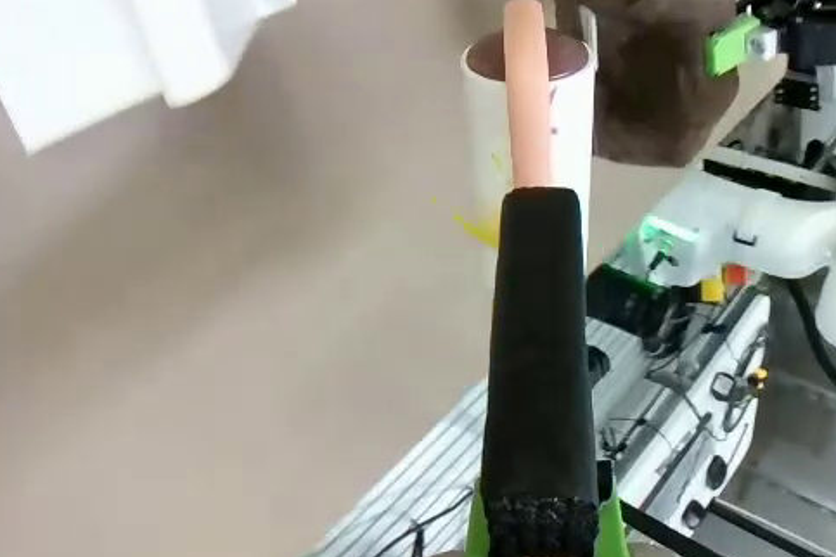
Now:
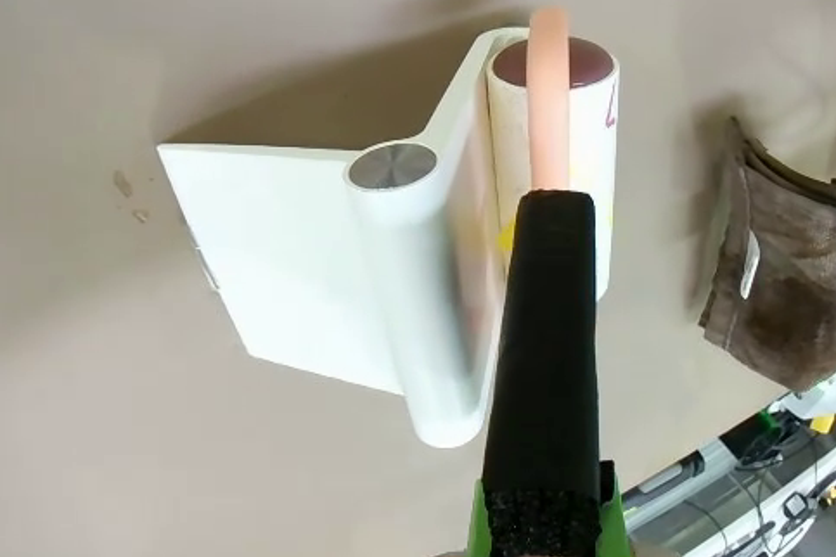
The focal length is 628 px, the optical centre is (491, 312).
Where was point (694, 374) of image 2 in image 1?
hidden
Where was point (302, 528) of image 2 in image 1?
[147, 420]
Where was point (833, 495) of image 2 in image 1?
[761, 376]
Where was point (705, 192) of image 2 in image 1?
out of view
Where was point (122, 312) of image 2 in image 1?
out of view
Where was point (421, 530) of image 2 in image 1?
[288, 413]
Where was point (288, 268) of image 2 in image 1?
[36, 5]
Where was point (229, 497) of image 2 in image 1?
[51, 375]
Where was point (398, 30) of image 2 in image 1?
out of view
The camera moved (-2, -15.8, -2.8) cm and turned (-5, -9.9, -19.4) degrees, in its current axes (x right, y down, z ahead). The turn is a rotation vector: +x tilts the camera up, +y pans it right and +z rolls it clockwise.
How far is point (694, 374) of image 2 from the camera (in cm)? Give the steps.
In image 1: hidden, so can't triangulate
Estimated depth ≈ 47.3 cm
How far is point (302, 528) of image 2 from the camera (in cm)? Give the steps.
In image 1: (147, 420)
Lens distortion: too large to triangulate
Estimated depth ≈ 36.0 cm
